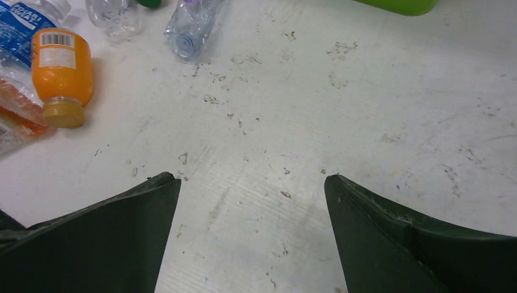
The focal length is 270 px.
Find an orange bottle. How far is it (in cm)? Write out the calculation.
Location: (61, 57)
Opposite edges: (62, 29), (62, 127)
Size in the image = 127 − 29 = 98 px
Physical size ≈ 12.3 cm
Distance = focal length × physical size ÷ size in the image = 270 × 12.3 ÷ 98 = 33.9 cm
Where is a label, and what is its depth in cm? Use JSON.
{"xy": [22, 21], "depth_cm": 35.6}
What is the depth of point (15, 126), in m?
0.319
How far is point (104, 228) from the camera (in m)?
0.078
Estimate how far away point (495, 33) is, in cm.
29.9
